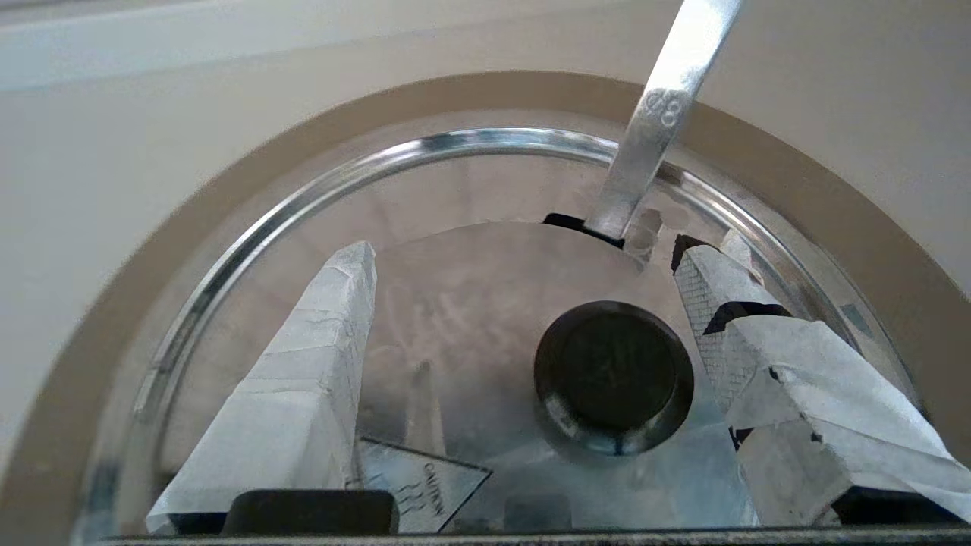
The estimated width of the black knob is 1.9 inches.
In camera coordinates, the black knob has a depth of 5.8 inches.
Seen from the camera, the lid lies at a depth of 7.0 inches.
